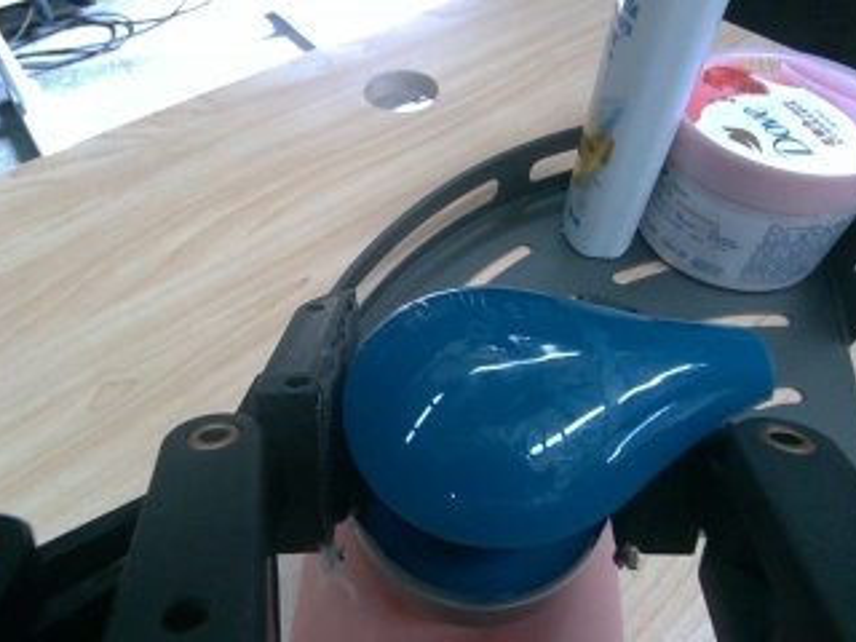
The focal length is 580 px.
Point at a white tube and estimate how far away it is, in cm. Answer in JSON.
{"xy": [632, 121], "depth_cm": 23.2}
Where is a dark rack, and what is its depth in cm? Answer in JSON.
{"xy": [843, 268], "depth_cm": 27.1}
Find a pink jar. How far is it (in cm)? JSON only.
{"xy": [782, 161], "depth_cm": 22.9}
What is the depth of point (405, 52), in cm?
42.2
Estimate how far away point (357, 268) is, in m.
0.24
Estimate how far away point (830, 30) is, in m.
1.07
